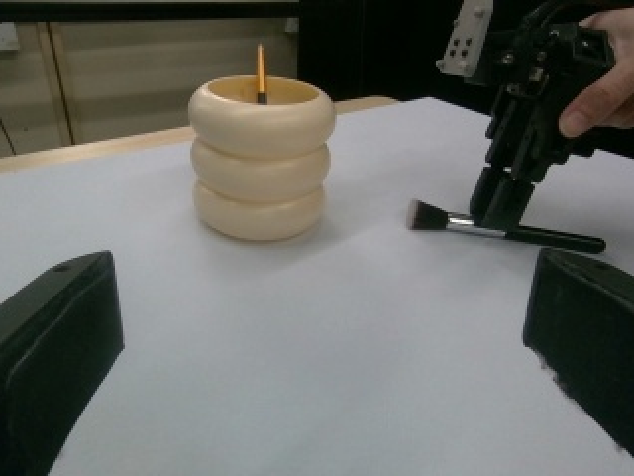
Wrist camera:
1. Give me the range from the camera to the spot at [629, 22]. In mm, please. Just the number.
281
2. What distance separates the spot at [48, 191] from the spot at [54, 50] in mm? Just the number.
1167
3. I'm trying to figure out if the spot at [54, 50] or the spot at [603, 215] is closer to the camera. Which?
spot at [603, 215]
4. How far away does the spot at [48, 191] sit from the point where this was shot in mm? Just the number.
343
5. How far into the scene is the spot at [553, 278], counting from the camera in mm? Just the number.
86
